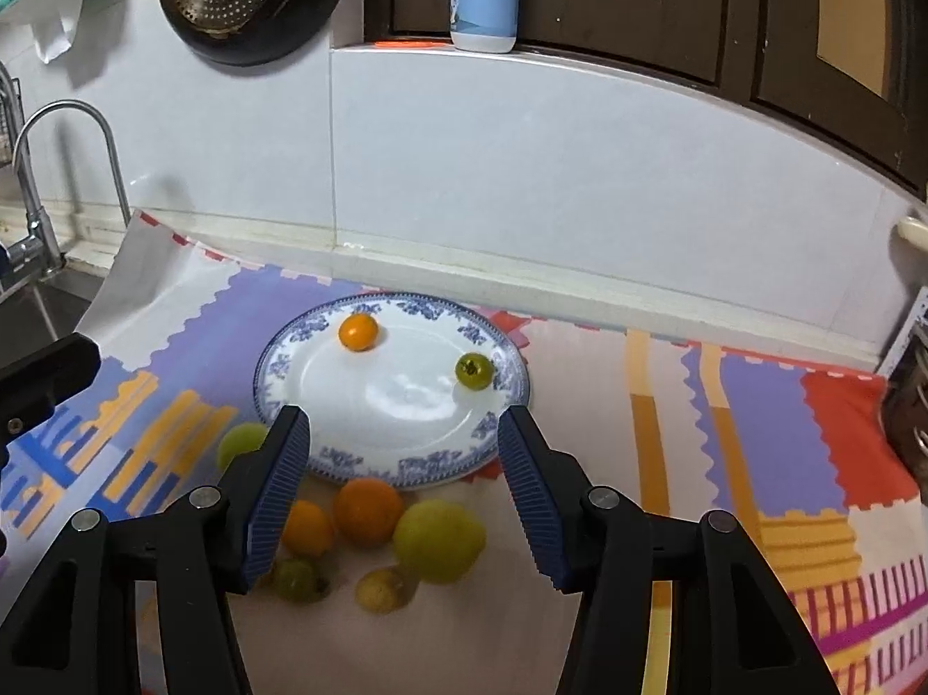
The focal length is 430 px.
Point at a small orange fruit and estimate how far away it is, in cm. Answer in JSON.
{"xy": [357, 332], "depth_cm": 36.2}
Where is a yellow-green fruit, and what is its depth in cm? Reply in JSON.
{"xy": [440, 541], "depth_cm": 19.0}
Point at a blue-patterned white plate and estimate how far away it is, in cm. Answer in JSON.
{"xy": [398, 419], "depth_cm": 31.0}
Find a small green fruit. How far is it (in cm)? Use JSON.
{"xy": [474, 372], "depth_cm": 32.5}
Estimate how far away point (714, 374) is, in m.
0.341
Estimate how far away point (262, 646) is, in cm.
16.5
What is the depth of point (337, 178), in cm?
40.9
